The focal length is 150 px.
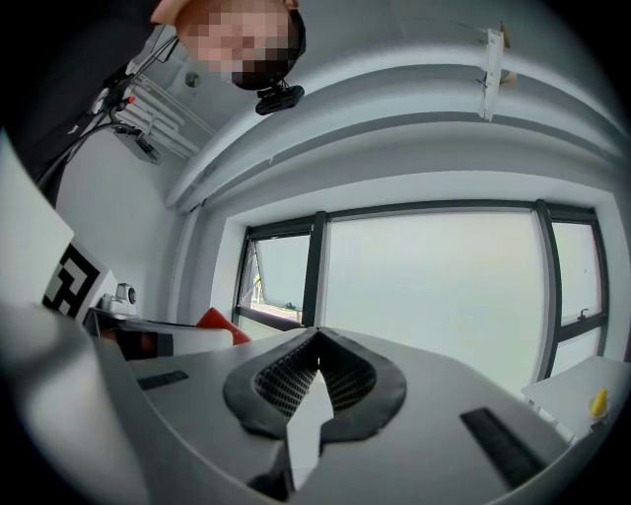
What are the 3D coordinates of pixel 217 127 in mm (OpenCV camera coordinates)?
(-1435, -1764, 1500)

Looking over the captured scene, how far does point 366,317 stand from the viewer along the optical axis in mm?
867

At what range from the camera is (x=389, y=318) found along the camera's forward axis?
0.80 meters

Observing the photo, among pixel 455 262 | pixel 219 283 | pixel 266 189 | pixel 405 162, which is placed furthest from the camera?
pixel 219 283

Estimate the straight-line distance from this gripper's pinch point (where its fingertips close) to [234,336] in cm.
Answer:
8.9

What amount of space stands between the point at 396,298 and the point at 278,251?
1.07m

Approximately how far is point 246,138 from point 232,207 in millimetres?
694

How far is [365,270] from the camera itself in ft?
3.07

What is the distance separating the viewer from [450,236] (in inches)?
28.91

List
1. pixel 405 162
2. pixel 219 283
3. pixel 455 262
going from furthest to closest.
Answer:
pixel 219 283 > pixel 455 262 > pixel 405 162

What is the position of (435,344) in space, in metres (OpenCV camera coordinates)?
(0.660, 0.524, 0.644)

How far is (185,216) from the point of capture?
156.0cm

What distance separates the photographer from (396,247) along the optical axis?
0.88 m

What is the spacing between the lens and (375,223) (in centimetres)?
97.4

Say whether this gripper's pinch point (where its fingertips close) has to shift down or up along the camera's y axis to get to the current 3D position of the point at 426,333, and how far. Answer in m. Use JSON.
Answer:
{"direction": "down", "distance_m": 0.410}

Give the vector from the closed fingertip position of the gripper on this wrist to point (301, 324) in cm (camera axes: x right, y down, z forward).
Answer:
(-11.5, 43.2, 85.0)

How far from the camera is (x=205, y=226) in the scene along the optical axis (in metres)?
1.52

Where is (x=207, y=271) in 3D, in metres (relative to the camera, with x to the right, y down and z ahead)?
(-1.081, 0.185, 1.250)

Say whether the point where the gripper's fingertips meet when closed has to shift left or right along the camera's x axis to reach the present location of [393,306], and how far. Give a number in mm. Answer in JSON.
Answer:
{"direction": "right", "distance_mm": 451}

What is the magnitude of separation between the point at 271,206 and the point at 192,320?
1.51 meters

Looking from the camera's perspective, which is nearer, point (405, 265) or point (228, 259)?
point (405, 265)

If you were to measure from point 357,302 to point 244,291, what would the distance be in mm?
1094

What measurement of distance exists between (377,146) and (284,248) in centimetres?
107.1

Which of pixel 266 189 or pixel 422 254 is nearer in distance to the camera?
pixel 422 254

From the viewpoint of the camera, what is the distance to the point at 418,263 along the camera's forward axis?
0.80 metres

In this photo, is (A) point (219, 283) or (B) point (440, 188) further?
(A) point (219, 283)

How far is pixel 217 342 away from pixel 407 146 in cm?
100.1
